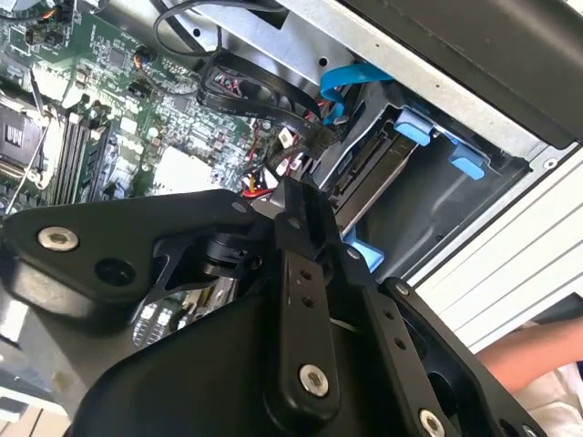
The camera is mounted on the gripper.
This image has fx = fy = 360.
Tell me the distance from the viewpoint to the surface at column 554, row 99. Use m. Looks like 0.134 m.
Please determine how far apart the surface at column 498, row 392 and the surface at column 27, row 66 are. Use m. roughly 0.392 m
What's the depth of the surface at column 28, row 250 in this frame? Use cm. Roughly 6.4 cm from the viewpoint.
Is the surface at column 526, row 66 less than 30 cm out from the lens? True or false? True
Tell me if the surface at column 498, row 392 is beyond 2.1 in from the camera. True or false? True
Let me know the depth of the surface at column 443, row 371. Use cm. That's 9.8 cm.
